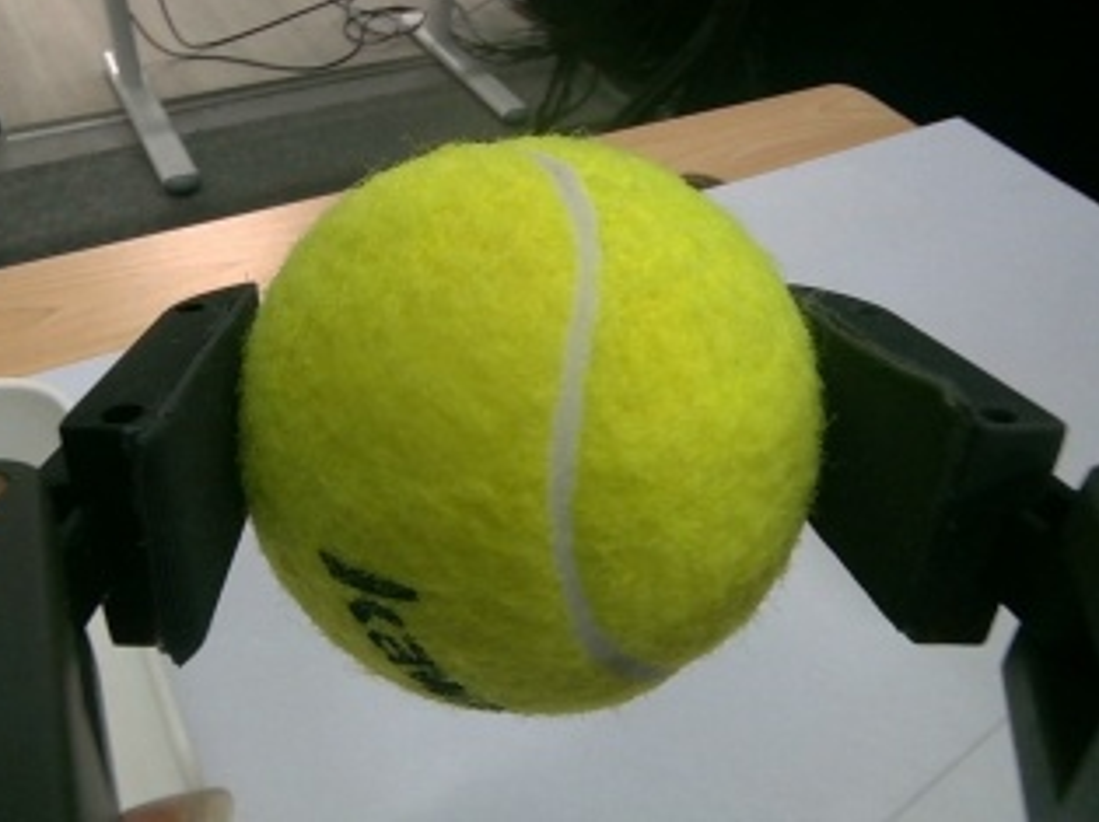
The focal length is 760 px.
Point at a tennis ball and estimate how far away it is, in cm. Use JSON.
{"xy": [533, 383], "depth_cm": 5.8}
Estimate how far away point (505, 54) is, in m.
2.068
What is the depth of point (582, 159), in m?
0.069
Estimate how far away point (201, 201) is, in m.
1.497
